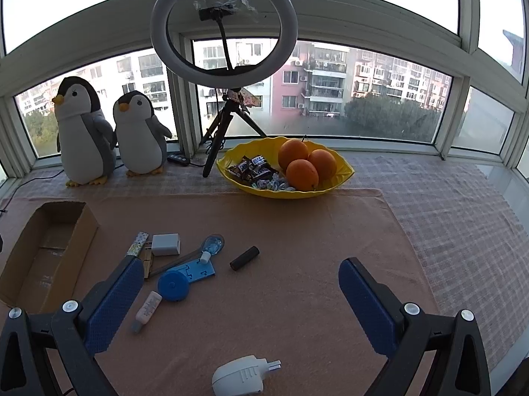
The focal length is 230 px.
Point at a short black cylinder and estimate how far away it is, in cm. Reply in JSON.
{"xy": [244, 257], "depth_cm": 36.4}
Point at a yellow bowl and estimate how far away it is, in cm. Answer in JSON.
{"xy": [340, 175], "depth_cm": 49.2}
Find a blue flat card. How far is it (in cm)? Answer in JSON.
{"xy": [198, 268], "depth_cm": 35.6}
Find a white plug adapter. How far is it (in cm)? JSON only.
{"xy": [239, 378], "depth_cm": 19.2}
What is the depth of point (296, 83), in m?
0.551
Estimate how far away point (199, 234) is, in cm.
41.9
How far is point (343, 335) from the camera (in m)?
0.260
